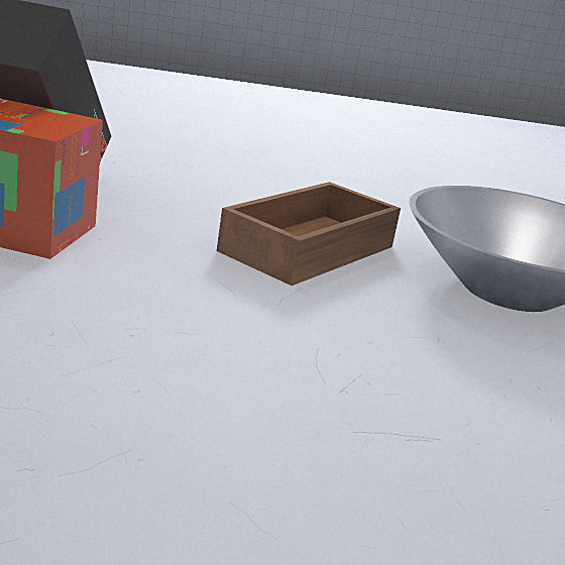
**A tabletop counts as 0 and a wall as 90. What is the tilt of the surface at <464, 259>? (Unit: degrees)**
47

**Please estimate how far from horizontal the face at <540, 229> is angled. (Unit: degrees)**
45

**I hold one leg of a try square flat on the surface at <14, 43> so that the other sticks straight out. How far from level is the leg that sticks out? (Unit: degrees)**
50

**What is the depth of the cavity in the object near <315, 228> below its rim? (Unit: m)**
0.019

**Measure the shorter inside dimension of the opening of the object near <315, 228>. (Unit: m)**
0.040

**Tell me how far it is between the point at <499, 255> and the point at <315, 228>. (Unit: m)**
0.119

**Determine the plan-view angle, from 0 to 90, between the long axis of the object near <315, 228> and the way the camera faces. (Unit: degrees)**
34

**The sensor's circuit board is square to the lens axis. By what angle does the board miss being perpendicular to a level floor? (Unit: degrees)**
24

